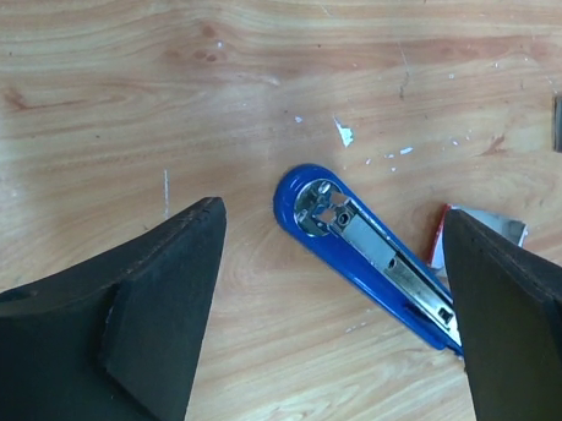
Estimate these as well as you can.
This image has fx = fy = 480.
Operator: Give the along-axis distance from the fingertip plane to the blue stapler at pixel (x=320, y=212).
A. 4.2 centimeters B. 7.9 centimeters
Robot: A
